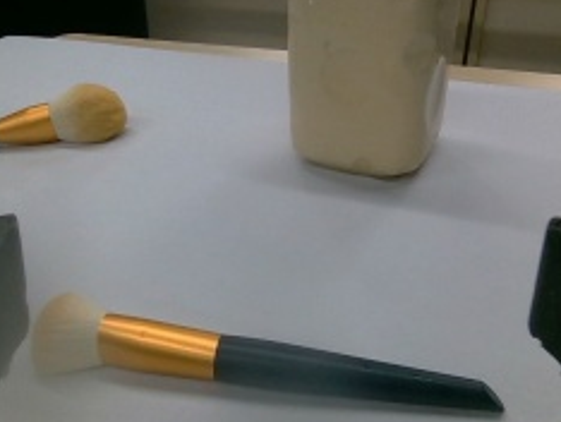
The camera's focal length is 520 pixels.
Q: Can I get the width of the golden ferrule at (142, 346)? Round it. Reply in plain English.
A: roughly 0.02 metres
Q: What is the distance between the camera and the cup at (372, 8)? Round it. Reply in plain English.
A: Its depth is about 0.26 metres.
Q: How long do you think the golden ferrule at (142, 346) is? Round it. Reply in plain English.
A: I make the golden ferrule at (142, 346) about 0.05 metres.
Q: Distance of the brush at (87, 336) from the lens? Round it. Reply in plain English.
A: I'd say 0.20 metres.
